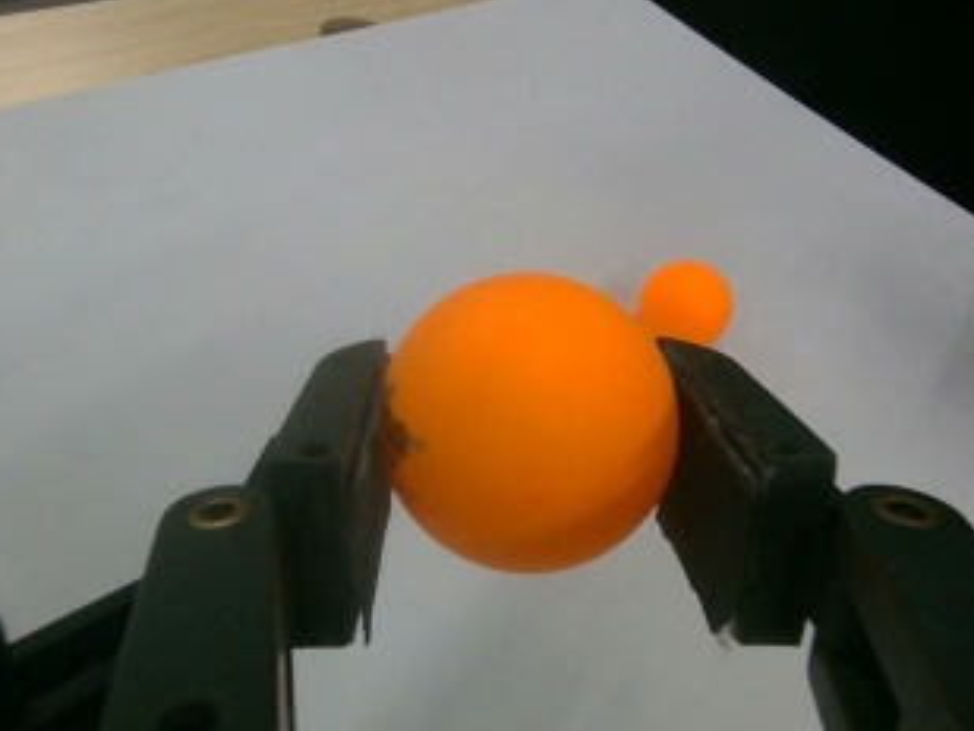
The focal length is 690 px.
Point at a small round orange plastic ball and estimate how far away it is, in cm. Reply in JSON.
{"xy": [688, 291], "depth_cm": 28.7}
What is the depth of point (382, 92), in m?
0.376
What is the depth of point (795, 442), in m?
0.066
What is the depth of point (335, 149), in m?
0.338
